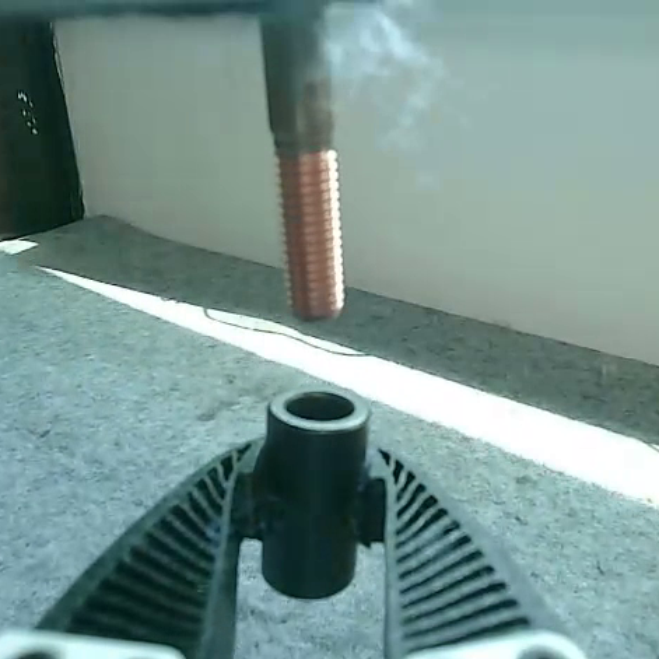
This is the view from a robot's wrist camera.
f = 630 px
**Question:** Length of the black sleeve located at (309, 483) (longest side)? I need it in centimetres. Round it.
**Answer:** 4 cm

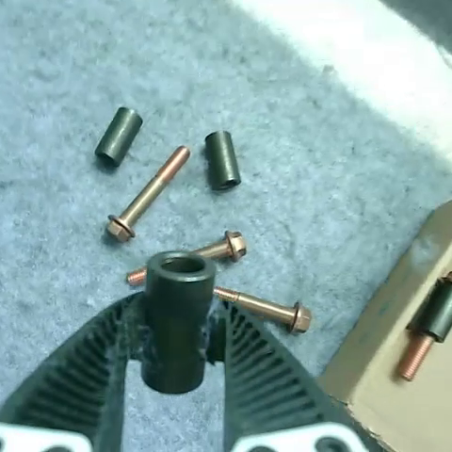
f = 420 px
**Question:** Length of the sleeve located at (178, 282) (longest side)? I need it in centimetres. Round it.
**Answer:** 4 cm

